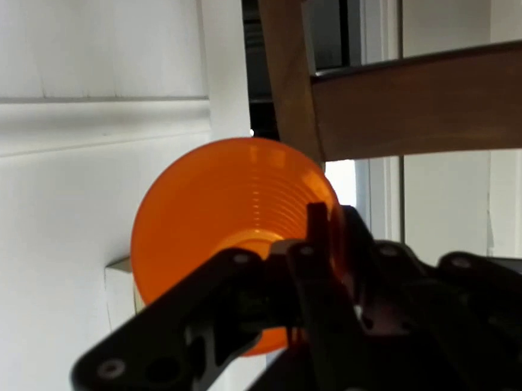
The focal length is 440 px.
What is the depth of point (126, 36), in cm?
53.8
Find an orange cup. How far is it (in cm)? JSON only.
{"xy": [227, 198], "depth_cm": 19.1}
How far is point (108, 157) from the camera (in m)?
0.527
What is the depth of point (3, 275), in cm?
42.1
